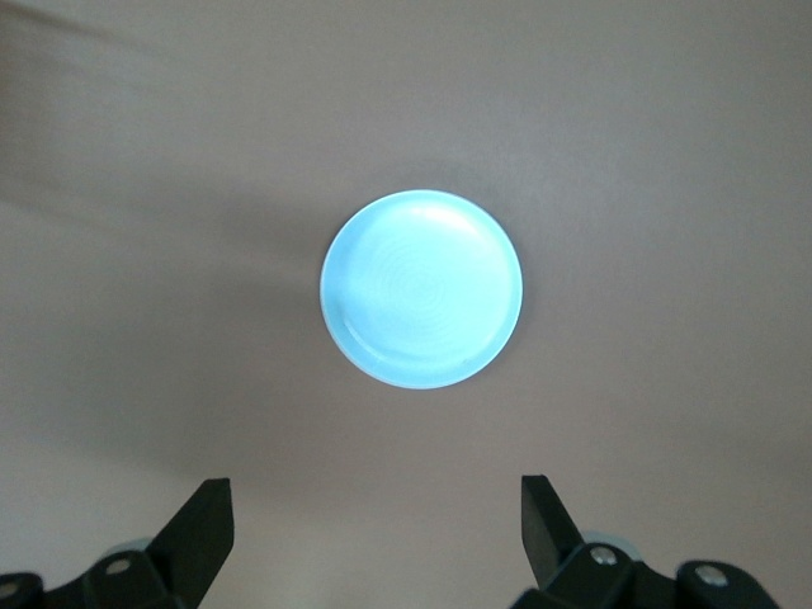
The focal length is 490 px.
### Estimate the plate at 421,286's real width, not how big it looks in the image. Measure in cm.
Around 18.7 cm across.

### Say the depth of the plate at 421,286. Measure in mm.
It's about 465 mm away.

